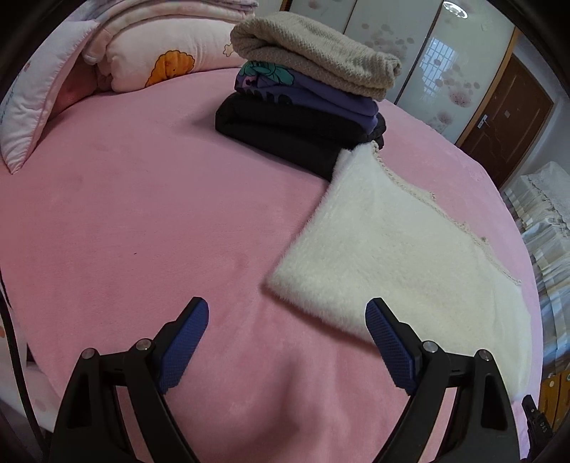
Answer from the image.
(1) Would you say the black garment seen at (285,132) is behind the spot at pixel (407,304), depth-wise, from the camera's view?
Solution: Yes
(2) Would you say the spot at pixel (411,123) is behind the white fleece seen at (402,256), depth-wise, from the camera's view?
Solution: Yes
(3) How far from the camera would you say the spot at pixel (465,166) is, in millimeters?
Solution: Its depth is about 739 mm.
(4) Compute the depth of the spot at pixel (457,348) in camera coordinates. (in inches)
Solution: About 6.6 in from the camera.
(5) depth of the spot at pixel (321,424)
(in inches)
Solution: I'd say 4.3 in.
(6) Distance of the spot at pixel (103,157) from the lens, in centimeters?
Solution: Looks like 20.3 cm.
